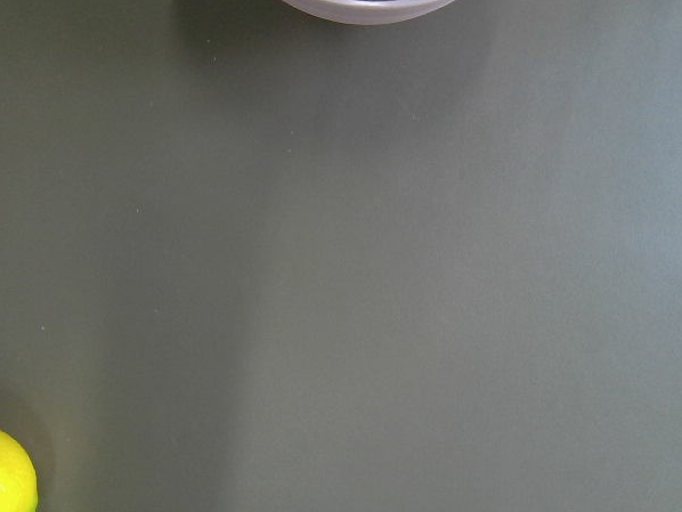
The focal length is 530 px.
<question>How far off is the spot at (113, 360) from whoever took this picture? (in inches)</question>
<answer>13.5</answer>
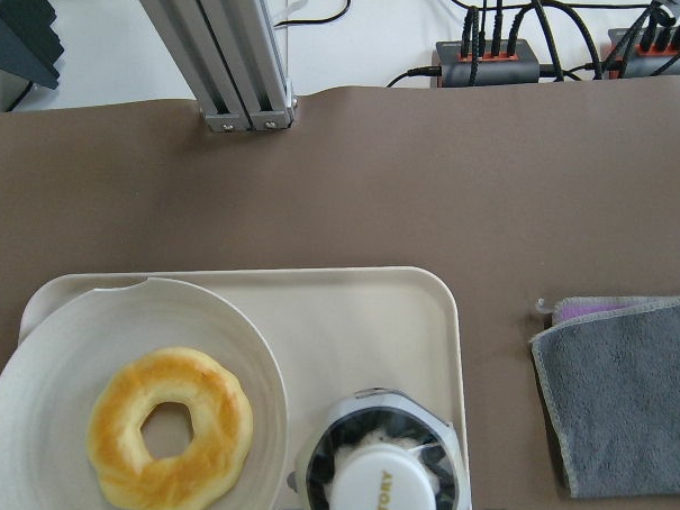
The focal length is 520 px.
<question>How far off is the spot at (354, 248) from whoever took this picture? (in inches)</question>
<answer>15.1</answer>
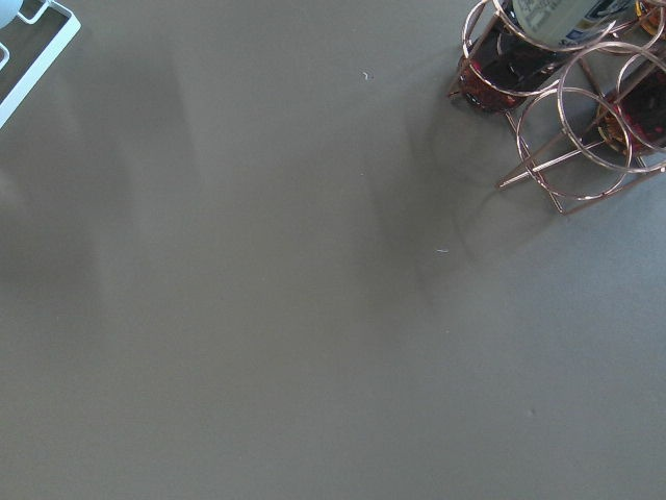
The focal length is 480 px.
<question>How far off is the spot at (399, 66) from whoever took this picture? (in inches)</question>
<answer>16.4</answer>
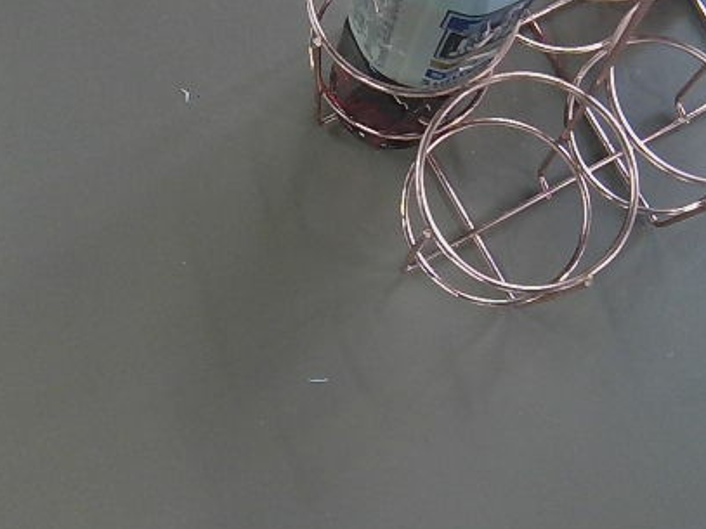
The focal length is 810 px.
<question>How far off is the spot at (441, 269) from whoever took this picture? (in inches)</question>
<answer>16.4</answer>
